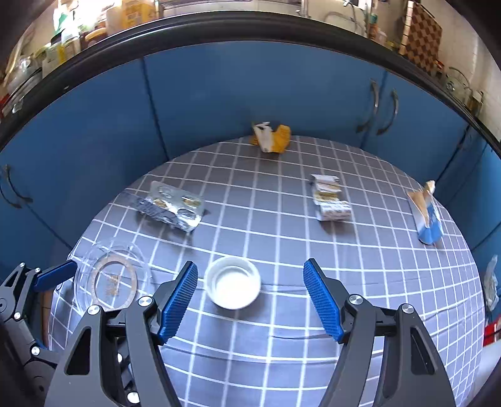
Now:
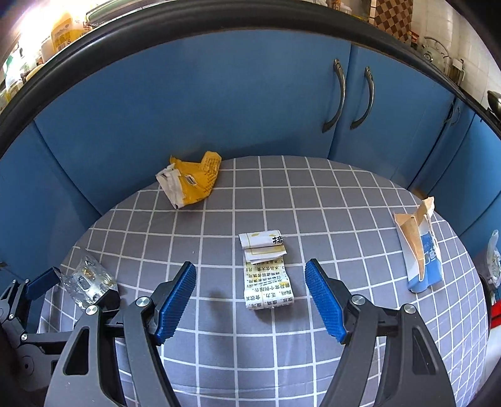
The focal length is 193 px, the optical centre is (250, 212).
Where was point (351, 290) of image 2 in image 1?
[380, 226]
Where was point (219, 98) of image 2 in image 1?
[296, 90]
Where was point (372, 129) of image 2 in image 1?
[393, 138]
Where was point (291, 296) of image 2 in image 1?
[349, 209]
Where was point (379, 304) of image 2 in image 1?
[399, 241]
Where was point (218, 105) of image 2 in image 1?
[294, 94]
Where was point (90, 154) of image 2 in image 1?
[189, 101]
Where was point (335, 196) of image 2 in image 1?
[367, 171]
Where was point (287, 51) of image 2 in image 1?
[344, 69]
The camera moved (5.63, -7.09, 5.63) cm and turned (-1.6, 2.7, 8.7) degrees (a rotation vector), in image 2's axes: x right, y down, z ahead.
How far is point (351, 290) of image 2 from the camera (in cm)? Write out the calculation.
Same point in image 1: (380, 226)
Lens distortion: too large to triangulate
Depth by eye ≈ 12.5 cm
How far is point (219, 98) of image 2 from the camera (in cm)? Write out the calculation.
Same point in image 1: (296, 90)
Lens distortion: too large to triangulate
Depth by eye ≈ 16.3 cm
